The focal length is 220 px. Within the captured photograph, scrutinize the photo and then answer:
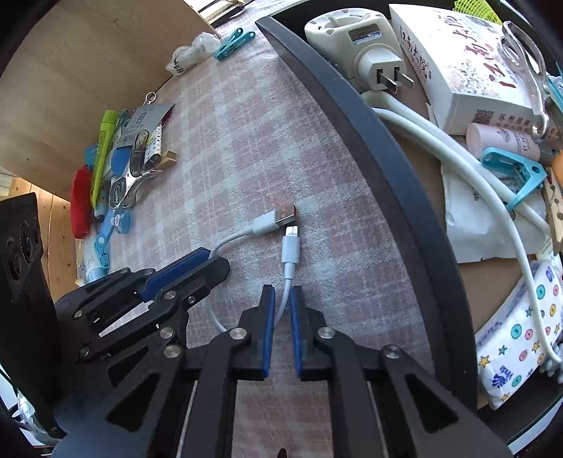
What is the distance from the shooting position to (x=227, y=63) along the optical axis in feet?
0.604

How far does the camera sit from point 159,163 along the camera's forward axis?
7.32 inches

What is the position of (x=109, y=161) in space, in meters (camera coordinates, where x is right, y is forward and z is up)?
(-0.252, 0.230, 0.107)

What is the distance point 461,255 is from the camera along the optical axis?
83mm

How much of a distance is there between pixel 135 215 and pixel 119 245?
61 millimetres

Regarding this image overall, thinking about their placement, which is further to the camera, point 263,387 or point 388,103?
point 263,387

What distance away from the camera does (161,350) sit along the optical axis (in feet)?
0.212

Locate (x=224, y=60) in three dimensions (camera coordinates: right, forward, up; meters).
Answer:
(-0.068, 0.188, 0.206)

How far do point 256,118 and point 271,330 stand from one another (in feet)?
0.498

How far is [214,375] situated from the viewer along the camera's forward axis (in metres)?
0.055

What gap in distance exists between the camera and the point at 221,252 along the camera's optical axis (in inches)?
6.10

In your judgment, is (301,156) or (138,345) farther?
(301,156)

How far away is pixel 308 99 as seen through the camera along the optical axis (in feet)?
0.454

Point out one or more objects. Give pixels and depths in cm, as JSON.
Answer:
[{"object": "tray", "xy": [369, 151], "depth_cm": 7.2}]

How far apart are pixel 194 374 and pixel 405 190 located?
0.331 feet

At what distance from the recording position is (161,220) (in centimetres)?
19.2

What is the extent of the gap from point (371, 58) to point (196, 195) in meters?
0.165
